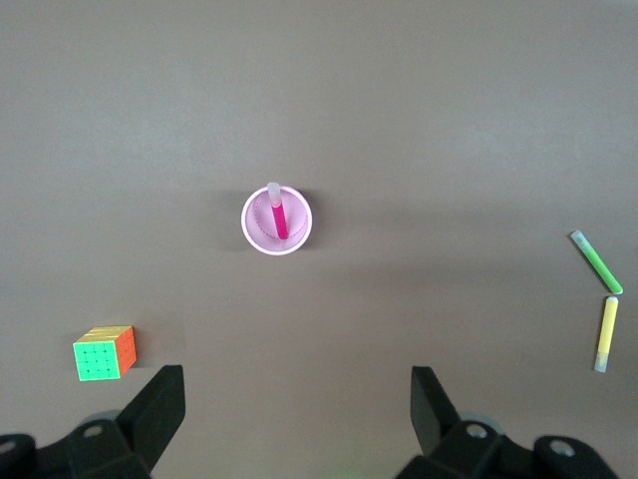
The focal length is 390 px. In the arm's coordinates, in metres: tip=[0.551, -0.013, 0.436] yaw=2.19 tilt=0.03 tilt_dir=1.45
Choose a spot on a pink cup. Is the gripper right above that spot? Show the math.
Pink cup: pixel (257, 220)
Spot straight below the gripper: (309, 253)
Gap right in the picture ≈ -0.075 m
Gap up in the picture ≈ 0.053 m
Picture right, in the arm's axes = (cos(yaw), sin(yaw)) = (cos(2.19), sin(2.19)) = (-0.580, 0.814)
Picture up, in the arm's axes = (-sin(yaw), cos(yaw)) = (-0.814, -0.580)
Move = gap right · picture right + gap up · picture up = -0.075 · (-0.580, 0.814) + 0.053 · (-0.814, -0.580) = (0.000, -0.092) m
Target = tip + move = (0.551, -0.013) + (0.000, -0.092) = (0.551, -0.105) m
Length of the move = √(0.000² + (-0.092)²) = 0.092 m
Lined up (within 0.02 m)? 0.092 ≥ 0.02, so no
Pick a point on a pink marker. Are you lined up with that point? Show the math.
Pink marker: pixel (273, 187)
Spot straight below the gripper: (309, 253)
Gap right in the picture ≈ -0.039 m
Gap up in the picture ≈ 0.098 m
Picture right, in the arm's axes = (cos(yaw), sin(yaw)) = (cos(2.19), sin(2.19)) = (-0.580, 0.814)
Picture up, in the arm's axes = (-sin(yaw), cos(yaw)) = (-0.814, -0.580)
Move = gap right · picture right + gap up · picture up = -0.039 · (-0.580, 0.814) + 0.098 · (-0.814, -0.580) = (-0.057, -0.089) m
Target = tip + move = (0.551, -0.013) + (-0.057, -0.089) = (0.494, -0.102) m
Length of the move = √((-0.057)² + (-0.089)²) = 0.106 m
Lined up (within 0.02 m)? 0.106 ≥ 0.02, so no
